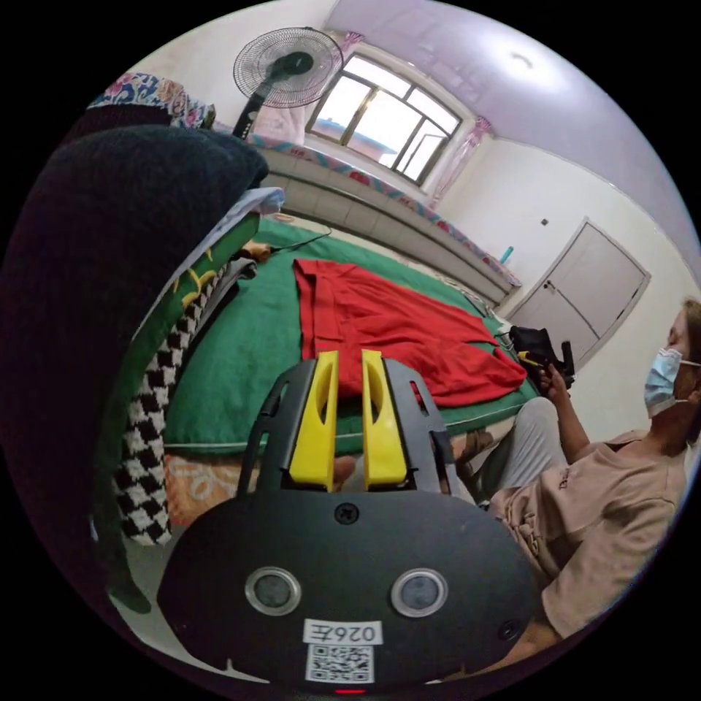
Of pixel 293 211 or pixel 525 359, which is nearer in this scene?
pixel 525 359

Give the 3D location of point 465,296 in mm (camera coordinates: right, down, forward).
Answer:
(611, -332, 1001)

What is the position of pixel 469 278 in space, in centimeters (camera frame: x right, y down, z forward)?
(119.6, -81.0, 184.9)

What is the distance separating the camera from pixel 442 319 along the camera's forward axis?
62.4 centimetres

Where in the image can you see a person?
(598, 497)

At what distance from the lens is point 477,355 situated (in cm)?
53.7

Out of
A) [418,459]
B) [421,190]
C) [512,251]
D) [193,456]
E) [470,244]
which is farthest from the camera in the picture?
[421,190]

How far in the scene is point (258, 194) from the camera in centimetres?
16.4

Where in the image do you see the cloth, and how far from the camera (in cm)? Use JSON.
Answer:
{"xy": [393, 329], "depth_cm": 40.2}

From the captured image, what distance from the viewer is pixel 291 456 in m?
0.067

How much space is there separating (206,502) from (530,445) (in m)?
0.676

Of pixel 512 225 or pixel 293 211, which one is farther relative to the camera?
pixel 512 225

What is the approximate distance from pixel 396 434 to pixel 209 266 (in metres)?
0.179

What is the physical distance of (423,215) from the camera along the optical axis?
4.022 feet

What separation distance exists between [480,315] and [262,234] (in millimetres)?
1060

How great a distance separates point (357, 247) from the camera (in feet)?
2.337

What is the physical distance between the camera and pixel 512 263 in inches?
81.77

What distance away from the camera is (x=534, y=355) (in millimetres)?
734

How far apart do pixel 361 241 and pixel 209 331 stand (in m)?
0.825
